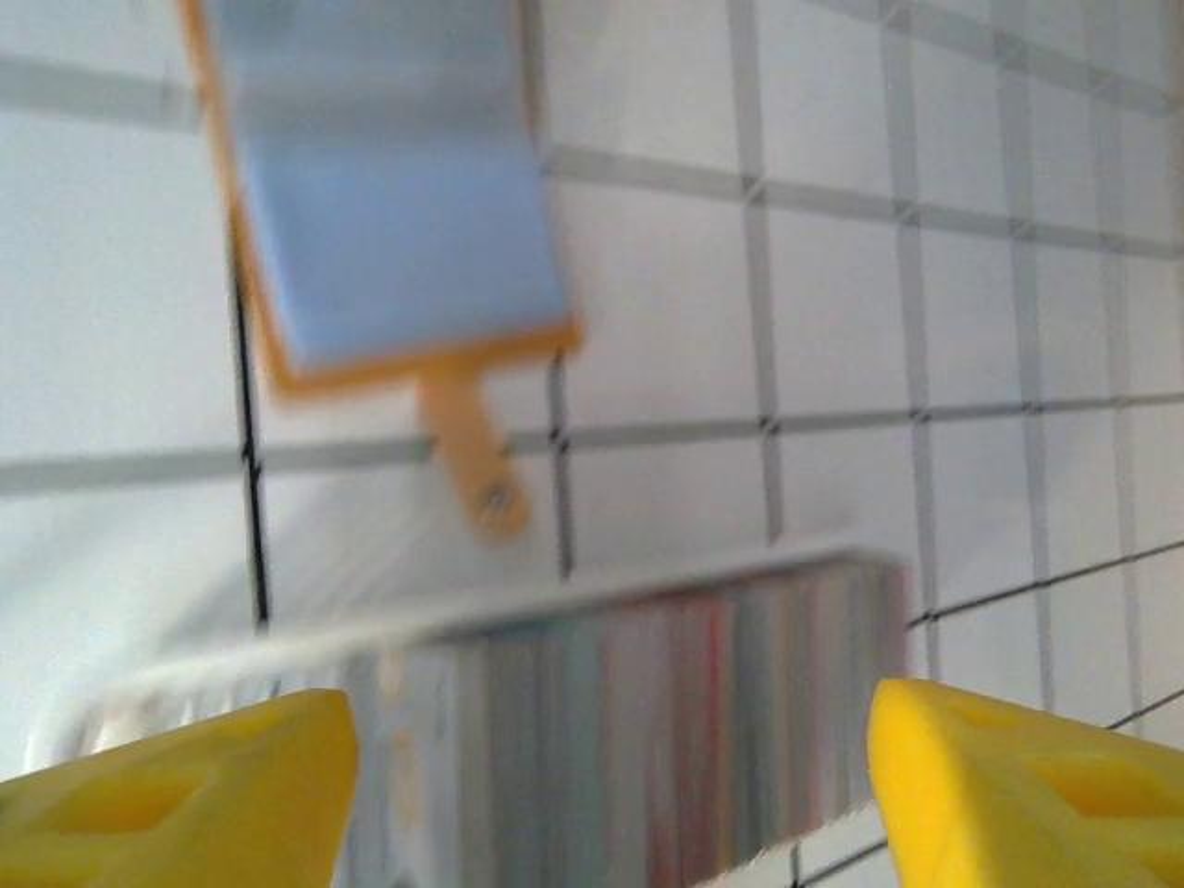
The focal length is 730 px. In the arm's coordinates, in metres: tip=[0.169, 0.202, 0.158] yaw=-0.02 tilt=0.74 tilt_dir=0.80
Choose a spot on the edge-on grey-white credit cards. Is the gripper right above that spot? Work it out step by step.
Edge-on grey-white credit cards: at (648, 687)
Where the gripper would land: (343, 589)
Gap right in the picture ≈ 0.072 m
Gap up in the picture ≈ -0.027 m
Picture right, in the arm's axes = (cos(yaw), sin(yaw)) = (cos(-0.02), sin(-0.02)) = (1.000, -0.020)
Picture up, in the arm's axes = (-sin(yaw), cos(yaw)) = (0.020, 1.000)
Move = gap right × picture right + gap up × picture up = 0.072 × (1.000, -0.020) + (-0.027) × (0.020, 1.000) = (0.071, -0.028) m
New position = tip + move = (0.169, 0.202) + (0.071, -0.028) = (0.240, 0.174) m
Distance to move = √(0.071² + (-0.028)²) = 0.076 m
Lined up (within 0.02 m)? 0.076 ≥ 0.02, so no
